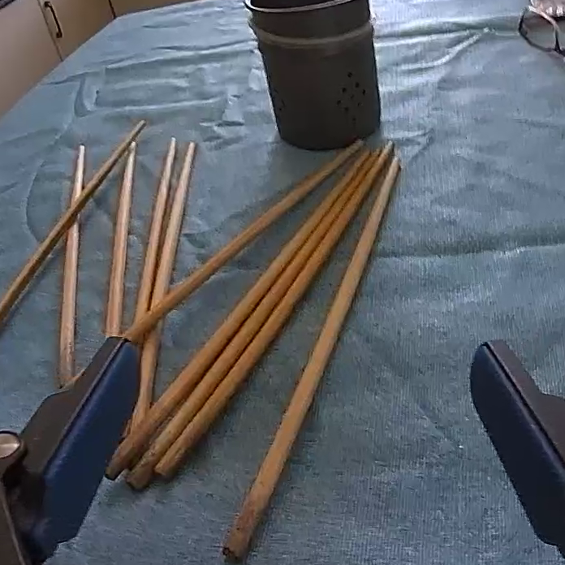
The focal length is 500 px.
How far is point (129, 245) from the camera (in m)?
0.289
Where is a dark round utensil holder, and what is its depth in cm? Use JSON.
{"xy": [311, 23], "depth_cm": 27.2}
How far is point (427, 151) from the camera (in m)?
0.312
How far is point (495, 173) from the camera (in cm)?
28.5
